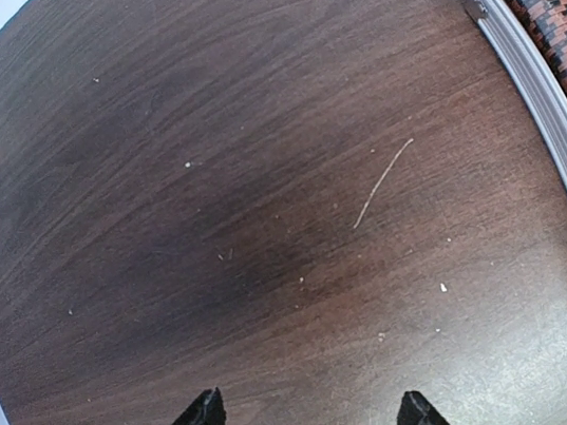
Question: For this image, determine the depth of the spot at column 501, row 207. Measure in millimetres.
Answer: Approximately 158 millimetres.

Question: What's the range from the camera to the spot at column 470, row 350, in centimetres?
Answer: Approximately 15.4 centimetres.

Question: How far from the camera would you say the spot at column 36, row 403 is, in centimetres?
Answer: Approximately 21.1 centimetres.

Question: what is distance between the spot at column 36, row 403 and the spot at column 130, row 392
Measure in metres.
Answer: Approximately 0.111 metres.

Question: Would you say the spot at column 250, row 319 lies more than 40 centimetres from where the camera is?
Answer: No.

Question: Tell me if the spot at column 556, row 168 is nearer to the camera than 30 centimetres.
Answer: Yes.

